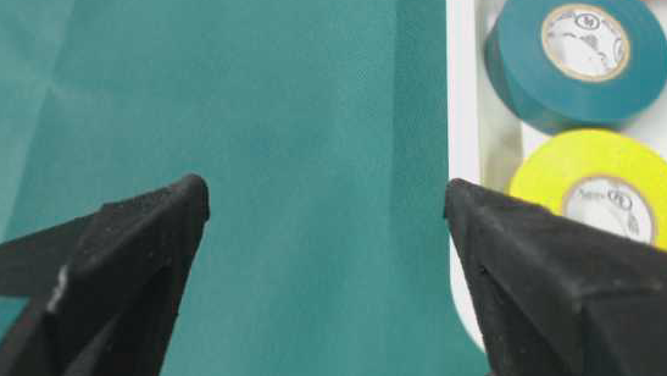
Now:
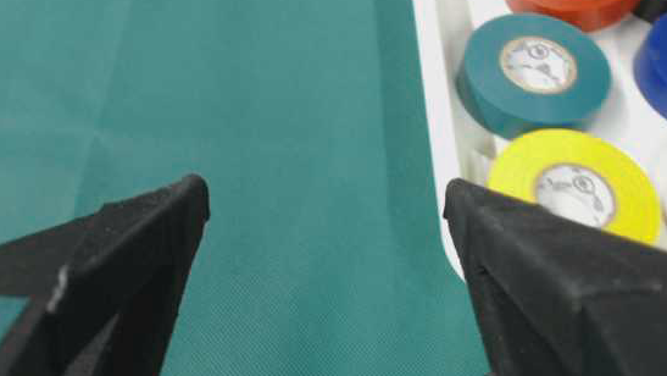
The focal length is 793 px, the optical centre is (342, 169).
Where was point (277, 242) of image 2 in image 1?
[256, 240]
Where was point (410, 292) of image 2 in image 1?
[404, 314]
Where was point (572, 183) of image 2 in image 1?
[606, 196]
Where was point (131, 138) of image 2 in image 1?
[93, 94]
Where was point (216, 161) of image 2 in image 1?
[192, 131]
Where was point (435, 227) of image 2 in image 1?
[442, 234]
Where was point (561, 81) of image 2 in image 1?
[610, 65]
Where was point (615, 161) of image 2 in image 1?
[661, 177]
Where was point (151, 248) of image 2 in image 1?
on the gripper
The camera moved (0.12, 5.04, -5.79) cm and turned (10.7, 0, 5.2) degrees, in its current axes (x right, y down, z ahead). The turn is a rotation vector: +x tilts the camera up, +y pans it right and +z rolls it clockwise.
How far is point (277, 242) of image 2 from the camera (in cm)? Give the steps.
In image 1: (256, 240)
Lens distortion: small
With the camera's turn undone = (256, 240) rotated by (-10.7, 0, -5.2) degrees = (267, 401)
Shift in y = 401 - 242 = 159 px
Pixels from centre = 401 - 169 = 232 px
Depth = (focal length * move down - pixels from centre * move ahead) / shift = (793 * 5.04 - 232 * (-5.79)) / 159 = (3996.72 - (-1343.28)) / 159 = 5340 / 159 = 33.6 cm
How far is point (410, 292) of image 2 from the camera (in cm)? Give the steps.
In image 1: (404, 314)
Lens distortion: small
With the camera's turn undone = (404, 314) rotated by (-10.7, 0, -5.2) degrees = (428, 467)
Shift in y = 467 - 292 = 175 px
Pixels from centre = 467 - 169 = 298 px
Depth = (focal length * move down - pixels from centre * move ahead) / shift = (793 * 5.04 - 298 * (-5.79)) / 175 = (3996.72 - (-1725.42)) / 175 = 5722.14 / 175 = 32.7 cm
